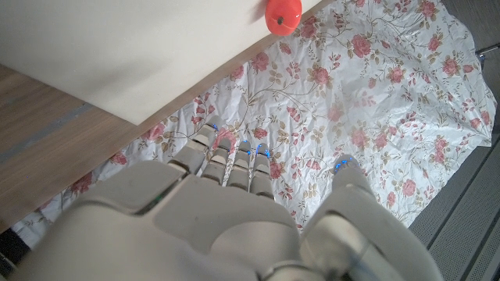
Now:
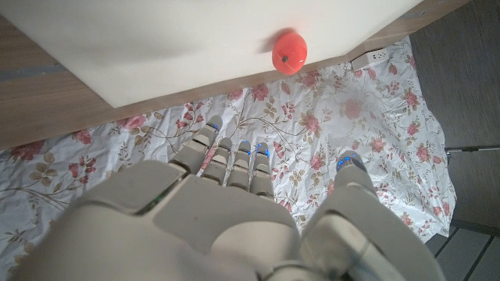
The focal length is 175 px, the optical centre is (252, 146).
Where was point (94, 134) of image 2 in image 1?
[127, 154]
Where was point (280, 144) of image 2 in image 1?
[293, 108]
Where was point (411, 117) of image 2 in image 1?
[431, 30]
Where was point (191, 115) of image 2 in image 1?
[202, 109]
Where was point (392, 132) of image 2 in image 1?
[411, 54]
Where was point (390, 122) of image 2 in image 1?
[406, 45]
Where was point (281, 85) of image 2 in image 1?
[280, 46]
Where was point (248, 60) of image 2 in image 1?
[243, 34]
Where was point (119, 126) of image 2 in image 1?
[144, 139]
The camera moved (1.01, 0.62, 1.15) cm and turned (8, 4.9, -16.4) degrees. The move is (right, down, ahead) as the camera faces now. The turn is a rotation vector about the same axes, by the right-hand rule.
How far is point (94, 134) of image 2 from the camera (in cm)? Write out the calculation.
Same point in image 1: (127, 154)
Lens distortion: small
With the camera's turn undone = (127, 154) rotated by (-8, -4.9, 16.4) degrees = (102, 139)
Shift in x = 102 - 94 = 8 px, too small to triangulate
Depth ≈ 41.2 cm
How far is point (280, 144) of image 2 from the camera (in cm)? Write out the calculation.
Same point in image 1: (293, 108)
Lens distortion: small
With the camera's turn undone = (293, 108) rotated by (-8, -4.9, 16.4) degrees = (282, 144)
Shift in x = 282 - 280 = 2 px, too small to triangulate
Depth ≈ 56.9 cm
